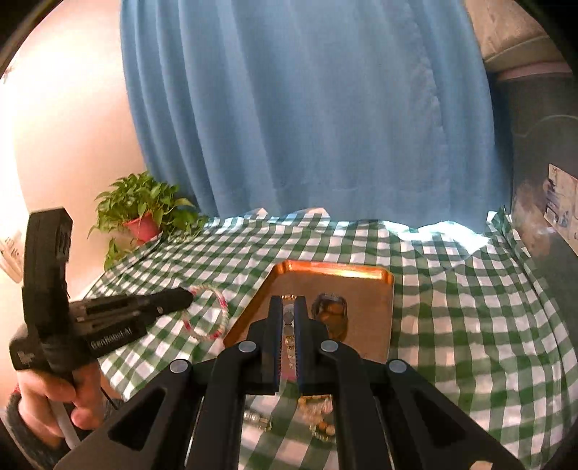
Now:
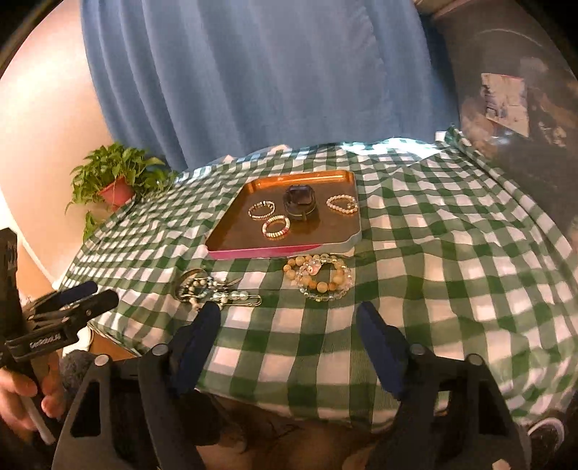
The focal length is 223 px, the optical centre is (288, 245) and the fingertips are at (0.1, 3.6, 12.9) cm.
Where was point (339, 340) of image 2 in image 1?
out of view
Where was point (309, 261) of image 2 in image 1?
[324, 399]
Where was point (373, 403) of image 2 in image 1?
out of view
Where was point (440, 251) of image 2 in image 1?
[456, 405]
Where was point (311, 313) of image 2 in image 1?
[313, 451]
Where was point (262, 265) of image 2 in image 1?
[278, 387]
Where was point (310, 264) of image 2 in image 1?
[324, 403]
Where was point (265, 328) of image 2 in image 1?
[270, 454]
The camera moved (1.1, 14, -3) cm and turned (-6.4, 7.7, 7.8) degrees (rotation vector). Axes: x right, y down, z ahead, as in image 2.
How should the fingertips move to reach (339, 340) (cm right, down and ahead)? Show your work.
Same point in image 1: out of view, so can't triangulate
Depth ≈ 19.2 cm
Right of the camera ≈ 4.8 cm
Down from the camera ≈ 9.0 cm
From the fingertips = (right, down, depth) − fingertips = (4.8, 9.0, 19.2) − (0.1, 3.6, 12.9) = (4.7, 5.4, 6.3) cm
Would closing now pinch that exact spot? no
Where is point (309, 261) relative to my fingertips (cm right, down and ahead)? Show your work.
Same point in image 1: (324, 399)
Lens distortion: too large to triangulate
Depth ≈ 28.2 cm
Right of the camera = (x − centre x) × depth ÷ focal length = (309 − 288) × 28.2 ÷ 223 = 2.7 cm
Down from the camera = (y − centre y) × depth ÷ focal length = (261 − 245) × 28.2 ÷ 223 = 2.0 cm
From the fingertips = (right, down, depth) − fingertips = (2.7, 2.0, 28.2) − (0.1, 3.6, 12.9) = (2.6, -1.6, 15.3) cm
Would closing now pinch that exact spot? no
